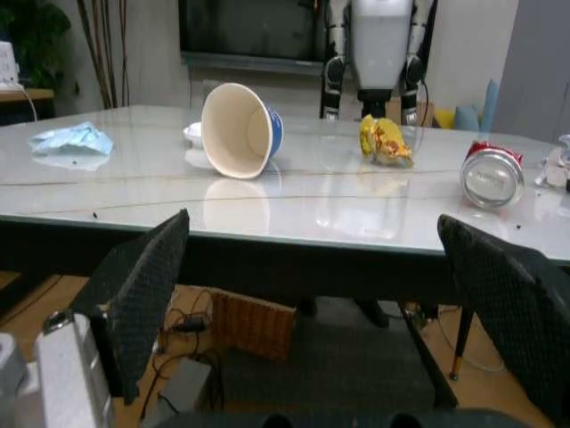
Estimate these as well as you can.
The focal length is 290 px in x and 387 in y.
[INFO] farther item, point 42,20 vs point 127,210: point 42,20
[INFO] measured depth of point 237,343 (centimeters): 107.3
[INFO] spatial distance point 274,96 to point 237,343 (centimeters): 180.6
[INFO] point 305,141 distance from viewpoint (centimeters): 59.1
[INFO] far object point 274,96 vs point 460,337: point 274,96
